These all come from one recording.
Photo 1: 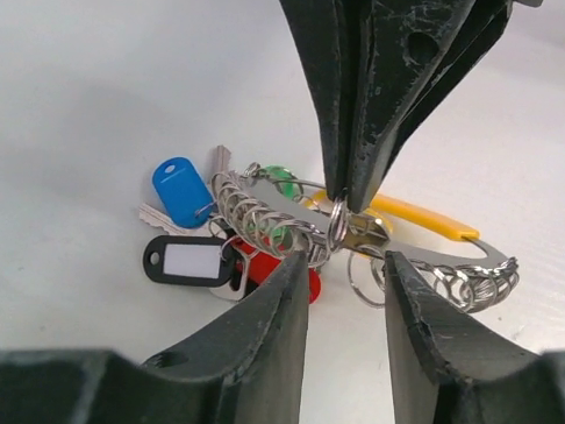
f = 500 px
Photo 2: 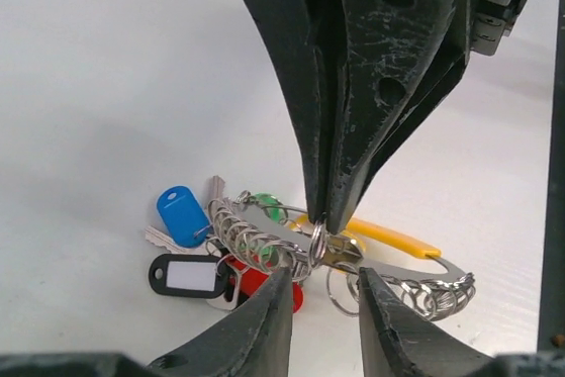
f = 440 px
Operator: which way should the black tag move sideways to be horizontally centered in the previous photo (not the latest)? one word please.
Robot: Right
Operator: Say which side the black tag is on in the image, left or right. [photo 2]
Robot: Left
